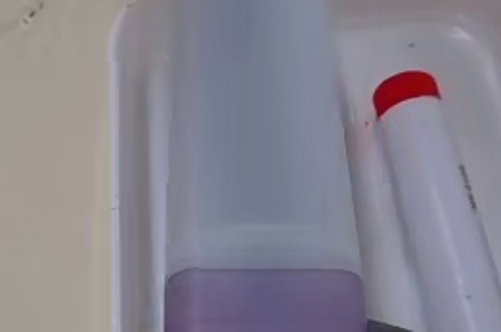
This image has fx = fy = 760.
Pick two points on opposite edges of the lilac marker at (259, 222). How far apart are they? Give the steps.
Real size ≈ 2.5 cm
Endpoints: (169, 223), (355, 222)
Size in pixels = √((355 − 169)² + (223 − 222)²) = 186 px
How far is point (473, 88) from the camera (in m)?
0.17
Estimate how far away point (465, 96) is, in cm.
17.2
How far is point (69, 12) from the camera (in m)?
0.19
